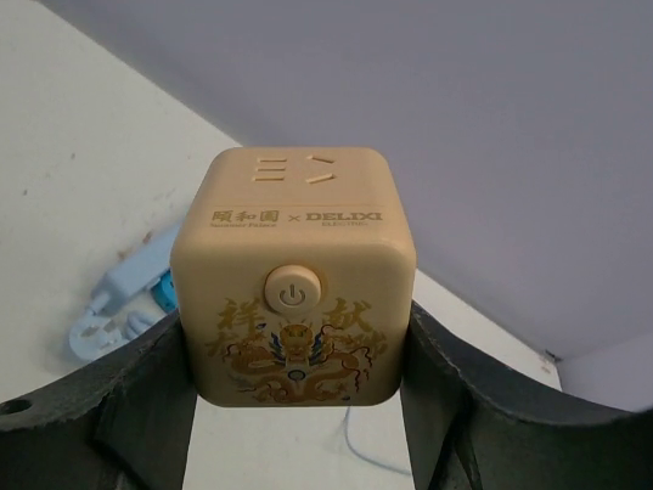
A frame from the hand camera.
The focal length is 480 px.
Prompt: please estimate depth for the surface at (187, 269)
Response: 10.4 centimeters

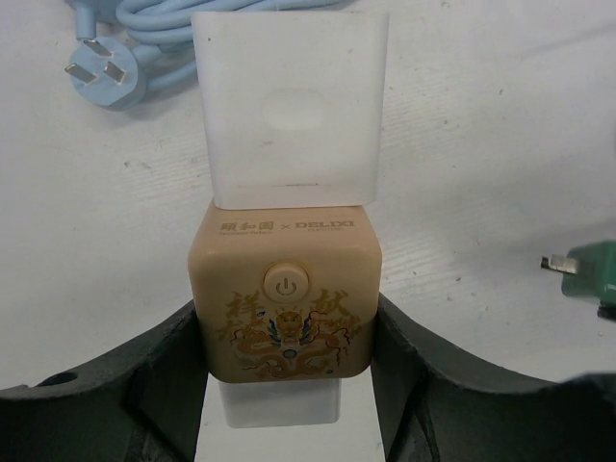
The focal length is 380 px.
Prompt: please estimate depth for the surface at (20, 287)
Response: 24.7 centimeters

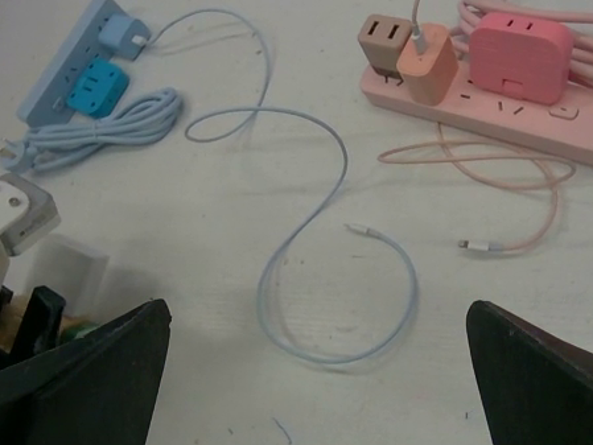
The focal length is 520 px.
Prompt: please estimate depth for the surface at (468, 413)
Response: 33.5 centimeters

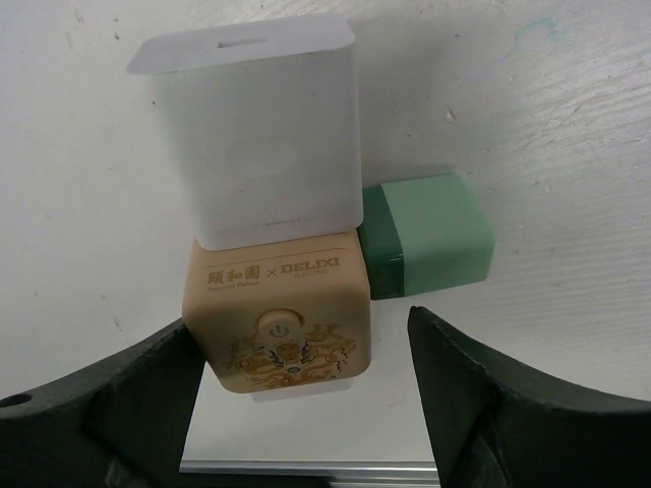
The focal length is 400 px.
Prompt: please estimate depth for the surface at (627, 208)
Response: 15.0 centimeters

